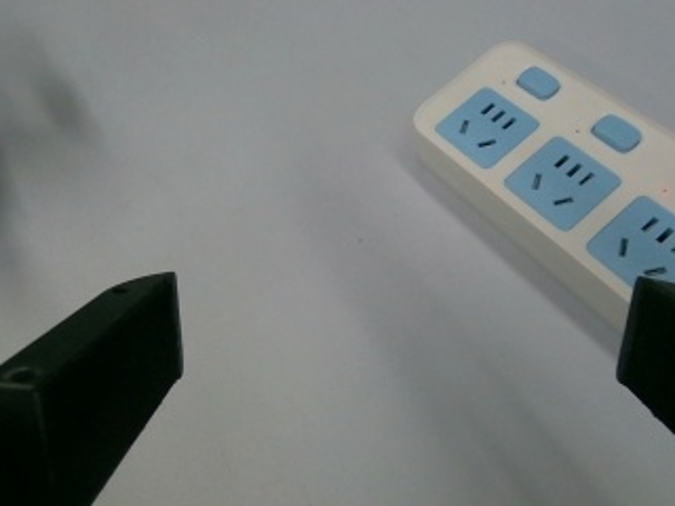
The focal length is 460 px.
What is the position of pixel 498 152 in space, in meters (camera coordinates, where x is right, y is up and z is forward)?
(0.070, 0.044, 0.197)

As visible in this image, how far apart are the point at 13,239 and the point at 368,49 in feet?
0.806

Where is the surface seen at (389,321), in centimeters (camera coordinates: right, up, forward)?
(2.4, -3.1, 20.8)

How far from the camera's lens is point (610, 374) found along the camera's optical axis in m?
0.178

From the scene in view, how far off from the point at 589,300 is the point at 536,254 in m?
0.028

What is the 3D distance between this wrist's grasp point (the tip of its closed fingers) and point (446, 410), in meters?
0.101

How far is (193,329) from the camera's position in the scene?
0.231m

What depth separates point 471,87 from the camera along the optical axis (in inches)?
8.44

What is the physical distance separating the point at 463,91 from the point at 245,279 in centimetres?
14.0

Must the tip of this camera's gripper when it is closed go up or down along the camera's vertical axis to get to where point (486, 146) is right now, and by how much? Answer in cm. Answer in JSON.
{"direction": "up", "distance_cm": 5.3}

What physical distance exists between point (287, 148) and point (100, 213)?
120mm

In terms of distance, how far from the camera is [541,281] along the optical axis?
7.81 inches

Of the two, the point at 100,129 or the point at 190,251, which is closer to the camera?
the point at 190,251

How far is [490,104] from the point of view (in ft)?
0.681

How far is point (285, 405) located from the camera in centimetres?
20.5

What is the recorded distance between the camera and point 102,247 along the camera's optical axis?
266 millimetres

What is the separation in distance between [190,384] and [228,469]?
0.142 feet

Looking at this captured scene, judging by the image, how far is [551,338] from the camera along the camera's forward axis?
0.617 ft

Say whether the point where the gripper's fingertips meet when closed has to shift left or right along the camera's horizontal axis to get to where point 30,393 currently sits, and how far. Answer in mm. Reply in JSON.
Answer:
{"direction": "left", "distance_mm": 50}

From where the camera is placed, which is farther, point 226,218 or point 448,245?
point 226,218

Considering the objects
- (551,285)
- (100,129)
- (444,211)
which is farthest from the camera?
(100,129)

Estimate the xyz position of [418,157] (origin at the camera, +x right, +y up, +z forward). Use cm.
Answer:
(4.3, 5.0, 23.9)

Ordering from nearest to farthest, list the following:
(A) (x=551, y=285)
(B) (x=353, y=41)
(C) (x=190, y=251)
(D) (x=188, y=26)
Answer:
1. (A) (x=551, y=285)
2. (C) (x=190, y=251)
3. (B) (x=353, y=41)
4. (D) (x=188, y=26)

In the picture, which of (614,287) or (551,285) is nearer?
(614,287)

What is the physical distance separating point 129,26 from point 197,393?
28.0cm

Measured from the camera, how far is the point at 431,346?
7.85 inches

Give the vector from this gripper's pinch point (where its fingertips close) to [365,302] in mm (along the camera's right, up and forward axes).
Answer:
(1, -17, 102)
